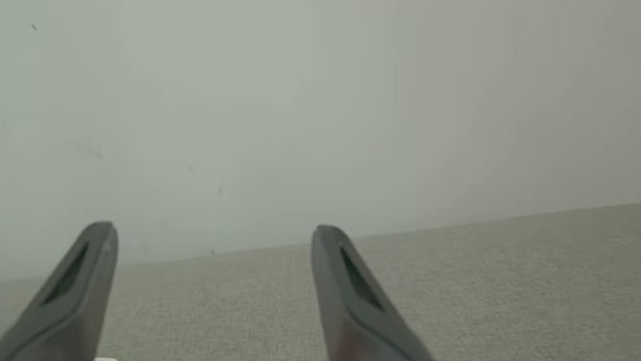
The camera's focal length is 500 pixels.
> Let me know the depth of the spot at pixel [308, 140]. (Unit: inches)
24.8 inches
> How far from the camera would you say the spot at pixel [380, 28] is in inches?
23.7 inches
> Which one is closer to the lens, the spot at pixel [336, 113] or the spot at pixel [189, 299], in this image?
the spot at pixel [189, 299]
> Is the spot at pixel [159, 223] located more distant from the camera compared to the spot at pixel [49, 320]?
yes
